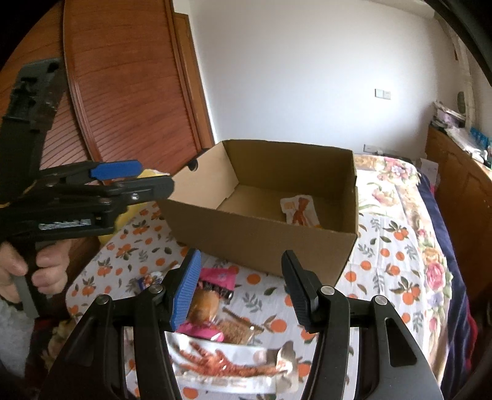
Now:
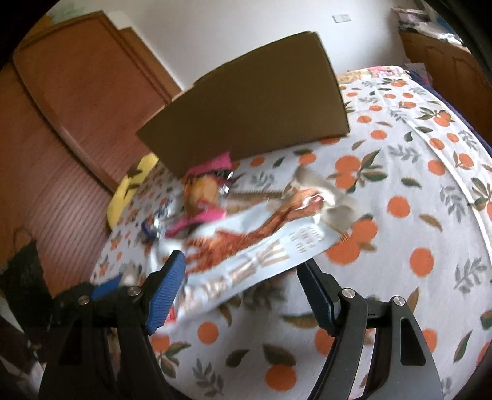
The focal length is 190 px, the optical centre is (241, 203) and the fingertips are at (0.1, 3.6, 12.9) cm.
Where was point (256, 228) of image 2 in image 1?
[239, 364]
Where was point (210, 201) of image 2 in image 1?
[213, 319]
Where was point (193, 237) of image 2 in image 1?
[199, 344]
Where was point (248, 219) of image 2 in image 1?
[238, 354]
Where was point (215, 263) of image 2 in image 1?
[208, 374]
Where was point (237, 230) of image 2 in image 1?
[229, 358]
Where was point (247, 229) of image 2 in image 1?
[234, 361]
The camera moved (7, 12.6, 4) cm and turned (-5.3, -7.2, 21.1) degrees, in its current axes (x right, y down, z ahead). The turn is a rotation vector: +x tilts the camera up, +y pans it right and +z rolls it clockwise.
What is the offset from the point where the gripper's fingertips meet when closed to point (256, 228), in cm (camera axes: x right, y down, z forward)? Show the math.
Match in image 1: (239, 364)
Lens distortion: too large to triangulate
Depth ~ 12.9 cm
Right of the camera = (x - centre x) * depth / focal length = (256 - 241) * 12.9 / 190 = 1.0 cm
Down from the camera = (y - centre y) * depth / focal length = (228 - 203) * 12.9 / 190 = 1.7 cm
Offset = (right, down, depth) - fingertips = (1.0, 1.7, 12.9) - (0.1, 3.6, 12.9) = (0.9, -1.9, 0.0) cm
Would closing now pinch that exact spot? no
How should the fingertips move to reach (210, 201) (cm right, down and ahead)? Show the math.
Match in image 1: (213, 319)
Lens distortion: too large to triangulate
Depth ~ 17.1 cm
Right of the camera = (x - centre x) * depth / focal length = (210 - 241) * 17.1 / 190 = -2.8 cm
Down from the camera = (y - centre y) * depth / focal length = (201 - 203) * 17.1 / 190 = -0.2 cm
Offset = (right, down, depth) - fingertips = (-2.8, -0.2, 17.1) - (0.1, 3.6, 12.9) = (-2.9, -3.8, 4.2) cm
Would closing now pinch that exact spot? no
